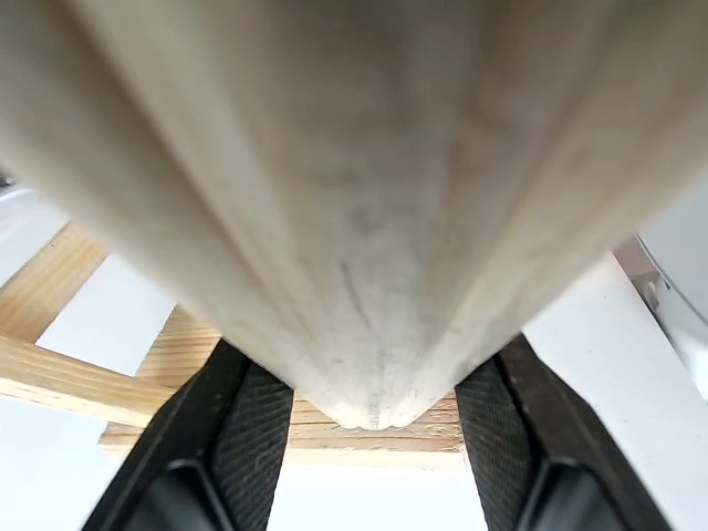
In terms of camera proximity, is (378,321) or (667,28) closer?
(667,28)

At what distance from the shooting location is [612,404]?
7.86 inches

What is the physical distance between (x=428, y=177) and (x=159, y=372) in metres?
0.174

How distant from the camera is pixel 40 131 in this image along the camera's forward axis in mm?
35

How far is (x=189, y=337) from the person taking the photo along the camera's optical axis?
177mm

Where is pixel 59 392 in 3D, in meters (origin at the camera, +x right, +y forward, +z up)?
(-0.106, 0.117, -0.037)

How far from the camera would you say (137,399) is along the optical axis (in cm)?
13.8

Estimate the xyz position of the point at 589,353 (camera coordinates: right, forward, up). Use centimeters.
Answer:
(14.9, 22.2, -4.4)

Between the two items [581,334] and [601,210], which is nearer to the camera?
[601,210]

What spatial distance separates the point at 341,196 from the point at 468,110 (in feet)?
0.053

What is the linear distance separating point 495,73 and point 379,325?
0.040 metres

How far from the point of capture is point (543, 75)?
33 millimetres

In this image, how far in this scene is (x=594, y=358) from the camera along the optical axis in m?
0.219

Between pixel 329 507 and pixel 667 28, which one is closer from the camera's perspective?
pixel 667 28

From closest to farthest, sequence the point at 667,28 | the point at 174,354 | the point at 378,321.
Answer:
the point at 667,28 → the point at 378,321 → the point at 174,354

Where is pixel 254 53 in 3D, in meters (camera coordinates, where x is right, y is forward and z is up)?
(-0.010, 0.031, 0.021)

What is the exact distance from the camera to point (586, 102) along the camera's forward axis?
0.114 feet

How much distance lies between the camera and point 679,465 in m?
0.174

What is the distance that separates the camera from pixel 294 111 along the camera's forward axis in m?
0.034

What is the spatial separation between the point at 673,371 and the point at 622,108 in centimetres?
24.9

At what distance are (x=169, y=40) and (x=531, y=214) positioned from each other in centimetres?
4.4

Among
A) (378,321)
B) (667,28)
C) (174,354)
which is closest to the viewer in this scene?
(667,28)

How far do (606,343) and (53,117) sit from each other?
0.913 feet
